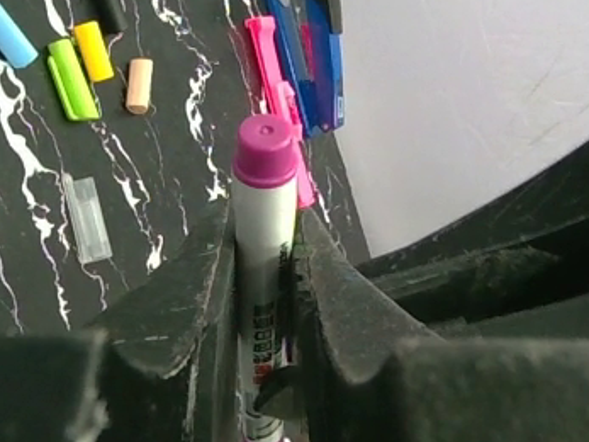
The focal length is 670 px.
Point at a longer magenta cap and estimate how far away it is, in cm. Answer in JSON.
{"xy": [263, 164], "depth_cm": 10.2}
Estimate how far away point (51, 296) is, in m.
0.294
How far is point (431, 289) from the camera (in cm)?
15.8
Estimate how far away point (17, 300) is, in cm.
27.7
